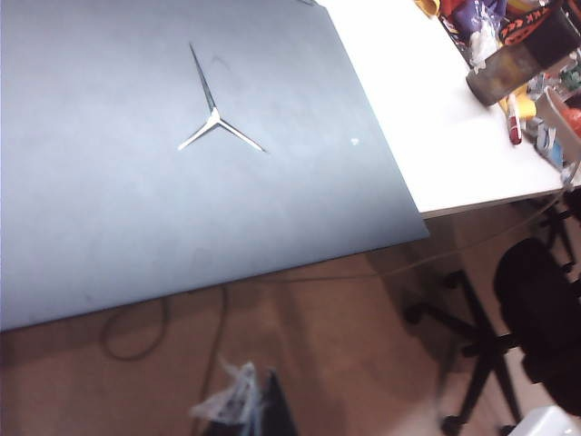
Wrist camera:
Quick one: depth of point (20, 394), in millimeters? Roughly 738 millimeters from the viewpoint.
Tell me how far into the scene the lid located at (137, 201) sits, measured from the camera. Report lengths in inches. About 8 inches.
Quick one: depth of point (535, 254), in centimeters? Somewhere near 143 centimeters.
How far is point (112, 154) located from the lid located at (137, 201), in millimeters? 26 millimeters or so.
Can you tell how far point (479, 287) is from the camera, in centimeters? Depth: 201 centimeters.
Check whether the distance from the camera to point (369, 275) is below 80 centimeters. No
